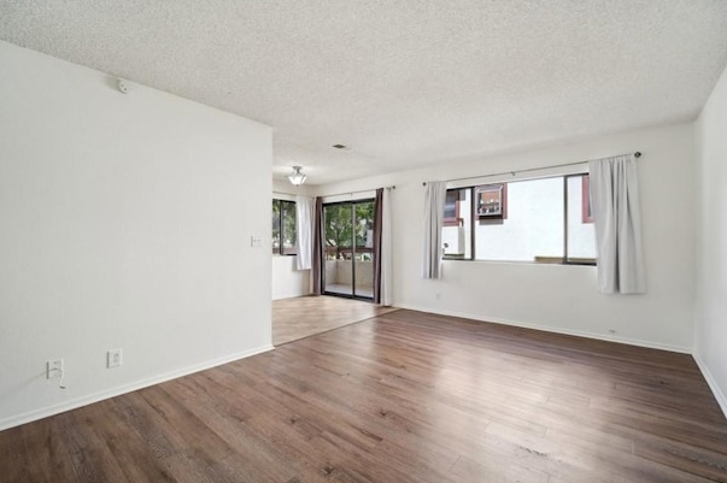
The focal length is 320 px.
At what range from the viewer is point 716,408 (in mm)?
2256

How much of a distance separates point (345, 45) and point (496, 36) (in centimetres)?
96

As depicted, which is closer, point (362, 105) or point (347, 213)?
point (362, 105)

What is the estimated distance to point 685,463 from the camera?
1.72m

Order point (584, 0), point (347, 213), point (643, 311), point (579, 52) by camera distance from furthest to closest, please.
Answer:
point (347, 213) → point (643, 311) → point (579, 52) → point (584, 0)

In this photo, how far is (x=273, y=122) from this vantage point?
11.6ft

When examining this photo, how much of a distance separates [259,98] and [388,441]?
9.57ft

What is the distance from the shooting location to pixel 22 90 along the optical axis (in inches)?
87.4

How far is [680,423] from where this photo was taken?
2.09m

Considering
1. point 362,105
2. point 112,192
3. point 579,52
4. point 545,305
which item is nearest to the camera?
point 579,52

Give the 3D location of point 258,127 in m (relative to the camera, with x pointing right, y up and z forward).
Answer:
(-1.14, 1.24, 3.55)

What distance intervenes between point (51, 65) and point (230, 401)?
2.73 metres

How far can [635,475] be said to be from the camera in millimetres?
1636

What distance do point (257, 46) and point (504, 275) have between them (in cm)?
417

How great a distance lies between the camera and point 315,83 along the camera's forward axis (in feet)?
8.81

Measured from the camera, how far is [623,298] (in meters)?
3.79

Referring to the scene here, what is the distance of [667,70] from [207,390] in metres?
4.31

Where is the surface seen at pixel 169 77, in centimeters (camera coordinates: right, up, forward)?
(-154, 130, 262)

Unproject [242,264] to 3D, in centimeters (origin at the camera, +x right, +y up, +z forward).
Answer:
(-127, -24, 342)

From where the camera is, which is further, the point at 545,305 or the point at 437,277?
the point at 437,277

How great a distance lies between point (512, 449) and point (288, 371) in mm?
1948

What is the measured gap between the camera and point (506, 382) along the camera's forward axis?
2743 mm

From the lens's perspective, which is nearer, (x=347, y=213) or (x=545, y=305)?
(x=545, y=305)
